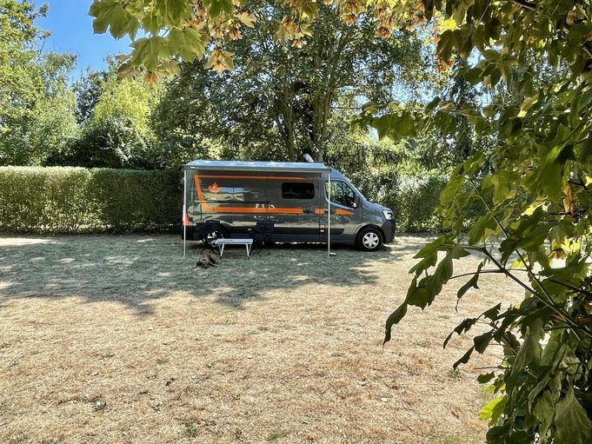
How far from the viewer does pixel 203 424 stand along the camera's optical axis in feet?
8.87

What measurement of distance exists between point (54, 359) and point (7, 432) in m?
1.20

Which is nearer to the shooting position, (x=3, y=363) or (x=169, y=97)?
(x=3, y=363)

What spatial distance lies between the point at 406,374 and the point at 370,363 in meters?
0.32

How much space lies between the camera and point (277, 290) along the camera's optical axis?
648 centimetres

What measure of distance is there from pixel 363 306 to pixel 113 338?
10.1 feet

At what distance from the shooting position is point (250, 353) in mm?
3893

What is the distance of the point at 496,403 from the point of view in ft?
4.00

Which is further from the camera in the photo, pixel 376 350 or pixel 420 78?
pixel 420 78

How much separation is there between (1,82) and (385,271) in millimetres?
15909

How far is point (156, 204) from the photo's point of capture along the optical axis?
14.3 meters

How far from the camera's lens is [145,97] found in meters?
31.2

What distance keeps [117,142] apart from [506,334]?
71.9 feet

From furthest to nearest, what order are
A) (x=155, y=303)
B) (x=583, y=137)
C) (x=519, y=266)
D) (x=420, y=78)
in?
(x=420, y=78) > (x=155, y=303) > (x=519, y=266) > (x=583, y=137)

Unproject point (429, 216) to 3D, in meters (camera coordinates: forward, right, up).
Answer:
(15.78, 4.94, 0.19)

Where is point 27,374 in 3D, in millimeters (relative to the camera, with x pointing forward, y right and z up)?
(3442, -2183, -1236)

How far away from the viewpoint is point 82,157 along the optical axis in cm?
2123

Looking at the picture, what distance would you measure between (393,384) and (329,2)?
2.79m

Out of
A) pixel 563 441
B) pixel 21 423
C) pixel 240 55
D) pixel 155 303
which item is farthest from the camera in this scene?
pixel 240 55

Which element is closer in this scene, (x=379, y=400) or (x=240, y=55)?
(x=379, y=400)

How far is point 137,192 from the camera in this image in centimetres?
1416

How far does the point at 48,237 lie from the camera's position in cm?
1299

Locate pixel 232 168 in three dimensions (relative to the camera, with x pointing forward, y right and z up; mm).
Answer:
(10659, -1596, 1353)
